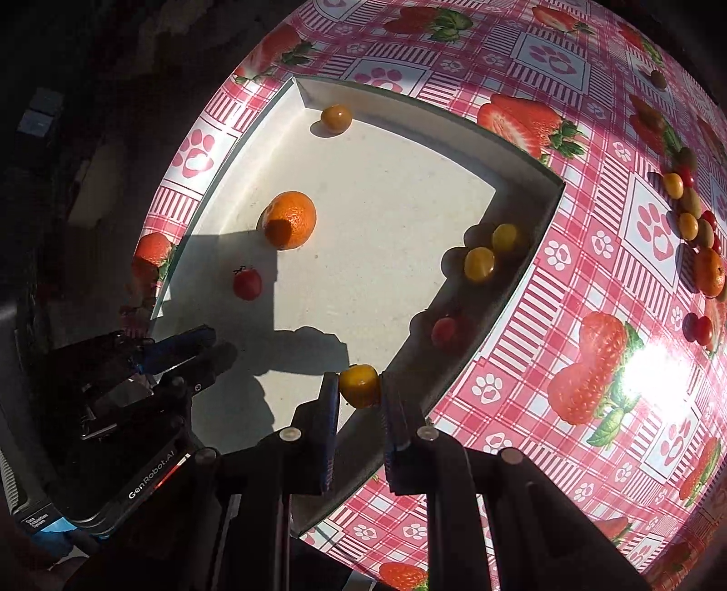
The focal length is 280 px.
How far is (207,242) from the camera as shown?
0.208 metres

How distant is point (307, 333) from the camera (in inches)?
7.30

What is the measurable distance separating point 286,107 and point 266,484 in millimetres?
244

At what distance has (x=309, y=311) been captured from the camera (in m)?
0.185

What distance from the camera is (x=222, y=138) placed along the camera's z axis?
0.199m

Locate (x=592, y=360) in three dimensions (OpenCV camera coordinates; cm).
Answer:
(15.2, 3.2, 13.1)

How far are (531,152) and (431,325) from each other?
143mm

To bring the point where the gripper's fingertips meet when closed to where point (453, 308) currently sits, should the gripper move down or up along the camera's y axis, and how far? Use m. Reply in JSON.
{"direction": "up", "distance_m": 0.038}

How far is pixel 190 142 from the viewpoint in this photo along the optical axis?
0.179 meters

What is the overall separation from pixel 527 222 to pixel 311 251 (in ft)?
0.470

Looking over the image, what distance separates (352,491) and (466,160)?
0.722 ft

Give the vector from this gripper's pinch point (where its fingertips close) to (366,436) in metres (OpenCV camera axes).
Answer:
(0.005, 0.048, 0.043)

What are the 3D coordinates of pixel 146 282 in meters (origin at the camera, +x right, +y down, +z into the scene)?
(-0.205, -0.027, 0.216)

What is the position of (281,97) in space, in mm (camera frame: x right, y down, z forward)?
(-59, -168, 168)

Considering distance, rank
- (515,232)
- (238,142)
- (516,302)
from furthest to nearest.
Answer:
(238,142), (516,302), (515,232)

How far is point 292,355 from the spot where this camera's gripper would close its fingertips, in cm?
7.5

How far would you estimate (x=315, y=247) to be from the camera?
0.185 metres

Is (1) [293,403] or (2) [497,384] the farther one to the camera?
(1) [293,403]

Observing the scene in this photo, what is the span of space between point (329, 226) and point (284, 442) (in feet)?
0.479

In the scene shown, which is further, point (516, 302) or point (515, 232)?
point (516, 302)

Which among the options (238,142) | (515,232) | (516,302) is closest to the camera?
(515,232)

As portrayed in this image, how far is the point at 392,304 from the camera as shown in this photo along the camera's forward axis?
16.9 cm

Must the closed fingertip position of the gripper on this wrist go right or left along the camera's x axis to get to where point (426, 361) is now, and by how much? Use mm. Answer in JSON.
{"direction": "right", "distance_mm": 41}

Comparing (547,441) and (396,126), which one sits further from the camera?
(396,126)

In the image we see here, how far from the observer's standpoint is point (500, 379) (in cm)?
15.1

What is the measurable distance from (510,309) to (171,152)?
59.51 inches

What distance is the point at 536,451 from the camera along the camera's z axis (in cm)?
14.0
